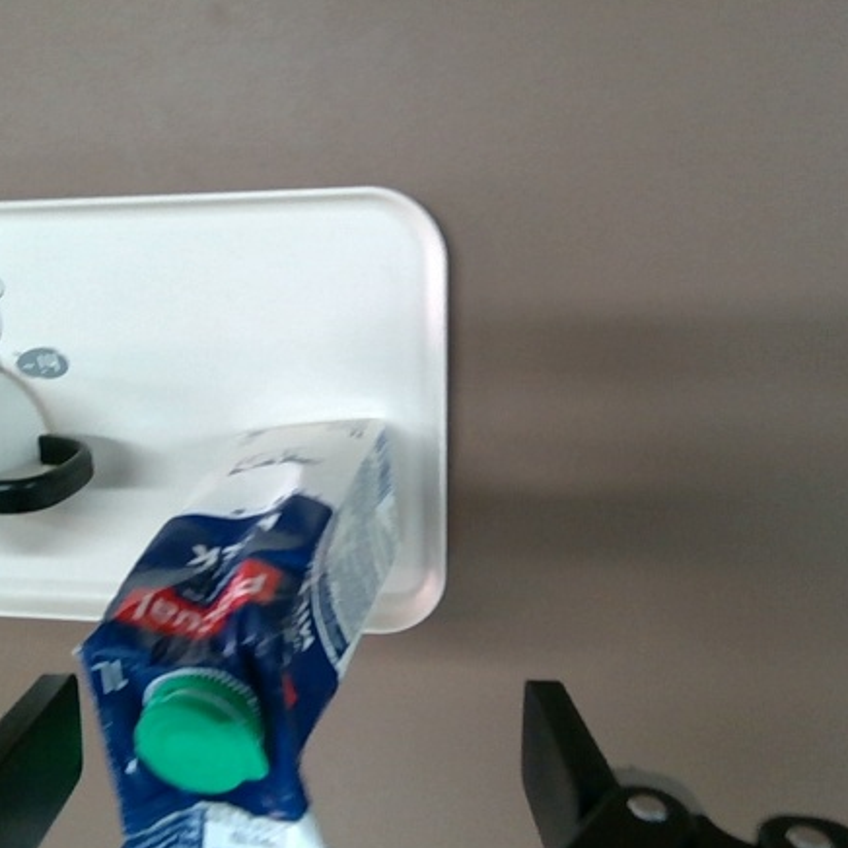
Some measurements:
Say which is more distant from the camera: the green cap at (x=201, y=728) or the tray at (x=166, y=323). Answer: The tray.
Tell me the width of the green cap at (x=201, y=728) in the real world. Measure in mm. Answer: 33 mm.
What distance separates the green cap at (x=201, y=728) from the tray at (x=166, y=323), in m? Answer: 0.220 m.
